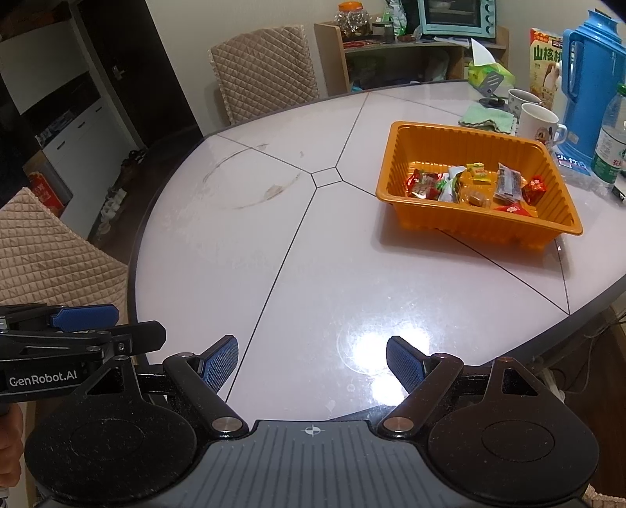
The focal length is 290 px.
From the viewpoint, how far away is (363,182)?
0.448 meters

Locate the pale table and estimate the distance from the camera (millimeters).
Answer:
(304, 265), 371 millimeters

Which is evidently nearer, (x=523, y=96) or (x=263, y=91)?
(x=523, y=96)

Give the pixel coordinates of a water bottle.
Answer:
(610, 141)

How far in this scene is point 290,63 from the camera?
1039mm

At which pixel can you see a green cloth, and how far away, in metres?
[488,117], 0.478 metres

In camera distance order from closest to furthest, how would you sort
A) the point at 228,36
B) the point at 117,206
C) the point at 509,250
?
1. the point at 509,250
2. the point at 228,36
3. the point at 117,206

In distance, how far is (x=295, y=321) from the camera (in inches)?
12.89

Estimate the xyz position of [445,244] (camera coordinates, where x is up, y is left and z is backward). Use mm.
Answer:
(33, -170, -347)

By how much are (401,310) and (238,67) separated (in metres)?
1.234

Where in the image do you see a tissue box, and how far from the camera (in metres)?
(488, 72), 0.533 metres

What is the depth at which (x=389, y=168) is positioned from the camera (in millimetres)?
351

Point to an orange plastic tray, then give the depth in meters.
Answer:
(475, 135), 0.379 meters

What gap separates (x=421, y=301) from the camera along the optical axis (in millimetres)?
309

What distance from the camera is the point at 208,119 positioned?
4.514 feet

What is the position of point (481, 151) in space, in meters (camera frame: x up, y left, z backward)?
(0.194, -0.276, -0.391)

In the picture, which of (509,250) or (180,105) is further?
(180,105)

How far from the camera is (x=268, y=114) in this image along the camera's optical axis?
27.43 inches

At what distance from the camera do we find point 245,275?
0.382 m

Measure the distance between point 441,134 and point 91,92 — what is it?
3.115 metres

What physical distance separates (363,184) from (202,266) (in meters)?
0.276

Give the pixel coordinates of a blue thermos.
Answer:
(590, 74)
